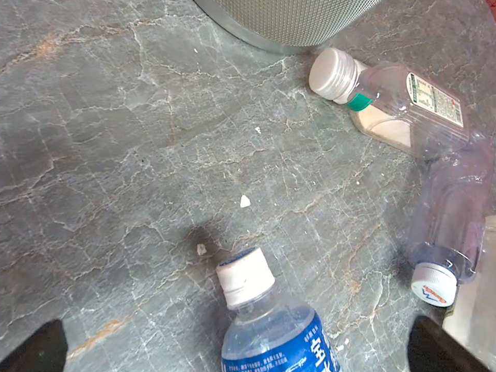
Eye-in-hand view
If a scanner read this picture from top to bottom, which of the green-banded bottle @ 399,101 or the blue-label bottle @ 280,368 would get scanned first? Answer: the green-banded bottle
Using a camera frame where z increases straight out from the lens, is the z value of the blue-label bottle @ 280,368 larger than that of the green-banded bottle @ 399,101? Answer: no
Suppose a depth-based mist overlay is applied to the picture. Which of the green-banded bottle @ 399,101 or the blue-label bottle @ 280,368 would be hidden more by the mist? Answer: the green-banded bottle
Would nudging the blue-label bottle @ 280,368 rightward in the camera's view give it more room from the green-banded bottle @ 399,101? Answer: no
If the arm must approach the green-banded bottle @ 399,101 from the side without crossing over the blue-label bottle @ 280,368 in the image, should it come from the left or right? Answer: right
